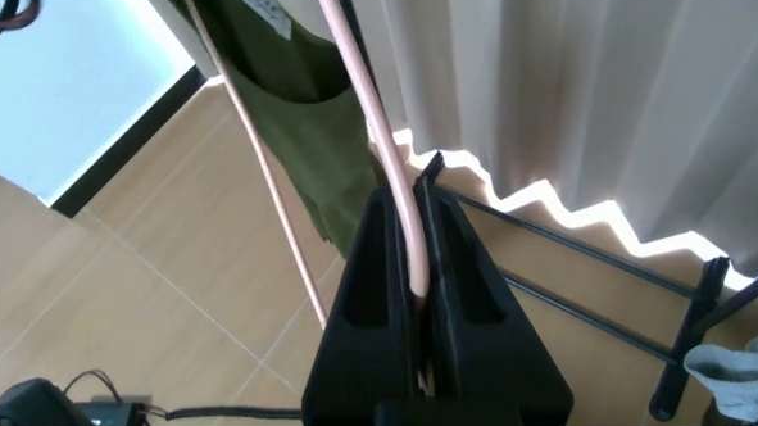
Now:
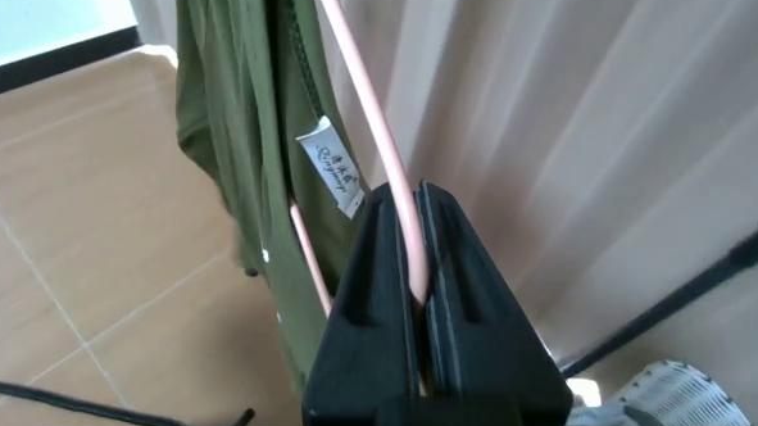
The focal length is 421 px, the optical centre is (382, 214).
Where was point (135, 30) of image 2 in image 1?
[196, 68]
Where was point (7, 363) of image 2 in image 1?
[210, 390]
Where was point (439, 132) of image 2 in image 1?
[524, 54]
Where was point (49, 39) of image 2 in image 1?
[136, 107]
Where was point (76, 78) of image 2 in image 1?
[168, 133]
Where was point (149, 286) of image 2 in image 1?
[293, 296]
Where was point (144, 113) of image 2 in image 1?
[232, 142]
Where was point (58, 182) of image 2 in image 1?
[189, 229]
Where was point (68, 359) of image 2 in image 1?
[253, 377]
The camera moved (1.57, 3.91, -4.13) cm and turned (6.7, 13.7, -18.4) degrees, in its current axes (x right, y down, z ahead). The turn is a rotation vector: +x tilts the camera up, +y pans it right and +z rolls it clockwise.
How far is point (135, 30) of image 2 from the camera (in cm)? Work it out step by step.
In image 1: (196, 68)
Lens distortion: small
With the camera's turn undone = (196, 68) rotated by (-6.7, -13.7, 18.4) degrees = (129, 34)
Parallax in x = 129 − 135 = -6 px, too small to triangulate
Estimated depth ≈ 170.8 cm
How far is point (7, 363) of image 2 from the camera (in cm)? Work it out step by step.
In image 1: (210, 390)
Lens distortion: too large to triangulate
Estimated depth ≈ 99.0 cm
